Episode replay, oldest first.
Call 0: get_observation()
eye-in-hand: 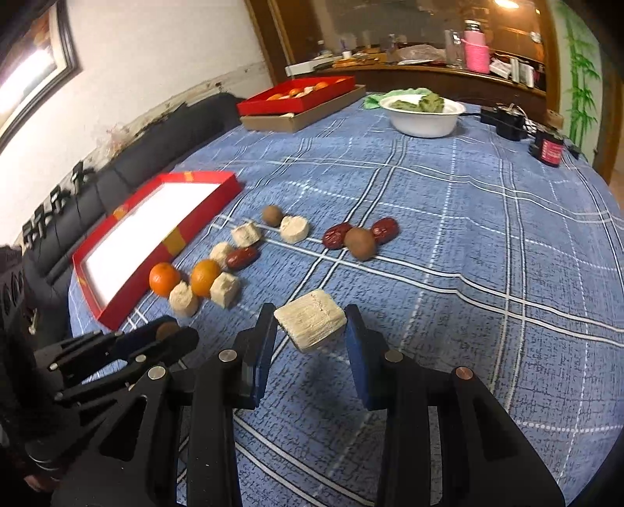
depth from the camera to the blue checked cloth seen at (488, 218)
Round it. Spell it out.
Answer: Eighteen centimetres.
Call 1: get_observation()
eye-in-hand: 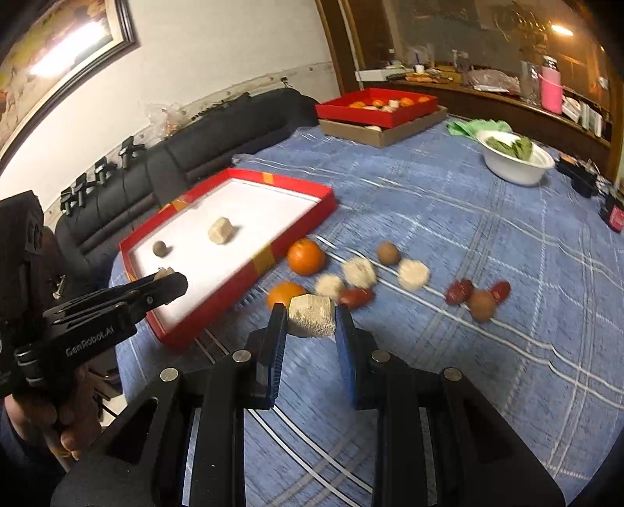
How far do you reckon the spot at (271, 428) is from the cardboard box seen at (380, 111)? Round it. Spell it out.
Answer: Fifty-two centimetres.
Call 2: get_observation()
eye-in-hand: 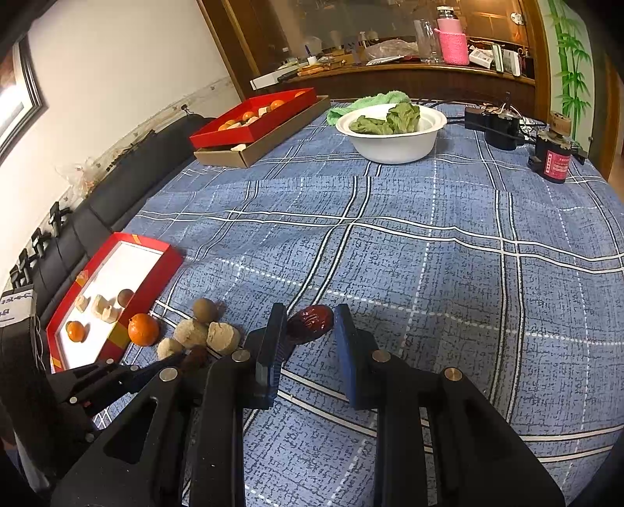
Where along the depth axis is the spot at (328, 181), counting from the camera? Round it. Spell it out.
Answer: Twenty-eight centimetres.
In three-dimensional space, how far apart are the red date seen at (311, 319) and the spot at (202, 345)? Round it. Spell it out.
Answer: Eleven centimetres.
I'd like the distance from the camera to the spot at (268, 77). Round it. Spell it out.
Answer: Eighty-six centimetres.
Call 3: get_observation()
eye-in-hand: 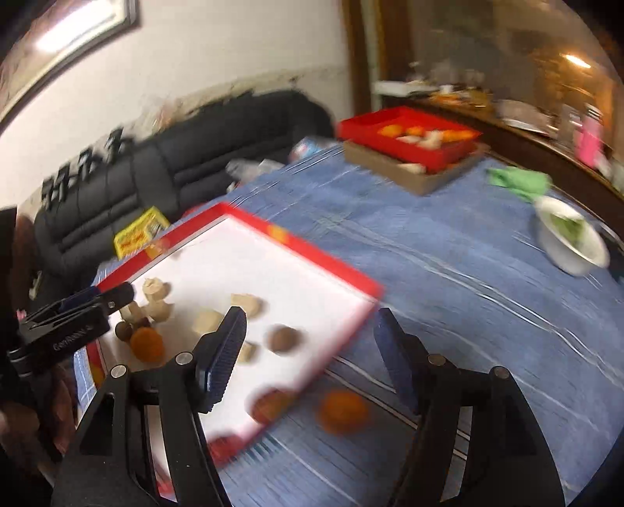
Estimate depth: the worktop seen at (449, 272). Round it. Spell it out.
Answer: Twenty-three centimetres.
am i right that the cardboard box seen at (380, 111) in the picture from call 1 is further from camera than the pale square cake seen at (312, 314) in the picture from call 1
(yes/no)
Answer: Yes.
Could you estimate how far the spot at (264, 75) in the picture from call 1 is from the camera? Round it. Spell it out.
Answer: One hundred twenty-one centimetres.
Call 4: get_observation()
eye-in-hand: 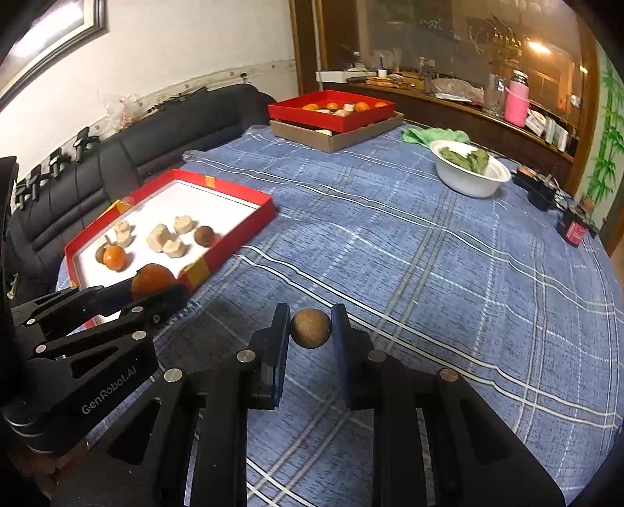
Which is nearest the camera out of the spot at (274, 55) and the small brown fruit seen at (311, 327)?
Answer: The small brown fruit seen at (311, 327).
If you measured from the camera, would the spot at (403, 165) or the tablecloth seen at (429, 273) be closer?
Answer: The tablecloth seen at (429, 273).
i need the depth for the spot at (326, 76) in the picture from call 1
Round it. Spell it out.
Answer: One hundred thirty-six centimetres.
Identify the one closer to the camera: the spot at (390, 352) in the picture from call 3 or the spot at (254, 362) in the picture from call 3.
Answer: The spot at (390, 352) in the picture from call 3.
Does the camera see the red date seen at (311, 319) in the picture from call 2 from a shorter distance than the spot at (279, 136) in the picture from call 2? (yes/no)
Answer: Yes.
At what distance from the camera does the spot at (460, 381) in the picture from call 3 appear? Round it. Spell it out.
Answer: Six centimetres.
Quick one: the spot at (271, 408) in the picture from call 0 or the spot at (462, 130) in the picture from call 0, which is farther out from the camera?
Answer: The spot at (462, 130) in the picture from call 0.
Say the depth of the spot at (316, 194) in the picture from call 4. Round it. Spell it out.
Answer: Thirty-three centimetres.
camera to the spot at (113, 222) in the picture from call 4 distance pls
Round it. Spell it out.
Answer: Thirty-one centimetres.
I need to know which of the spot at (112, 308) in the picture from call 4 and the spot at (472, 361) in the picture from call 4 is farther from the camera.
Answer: The spot at (472, 361) in the picture from call 4.
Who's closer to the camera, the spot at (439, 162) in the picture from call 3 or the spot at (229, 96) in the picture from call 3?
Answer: The spot at (439, 162) in the picture from call 3.
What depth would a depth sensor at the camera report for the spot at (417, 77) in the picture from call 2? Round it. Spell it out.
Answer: Forty-nine centimetres.
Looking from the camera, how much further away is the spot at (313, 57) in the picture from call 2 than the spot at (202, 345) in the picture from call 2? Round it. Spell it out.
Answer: Sixty-one centimetres.
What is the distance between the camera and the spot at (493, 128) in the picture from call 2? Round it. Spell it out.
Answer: Twenty-three centimetres.
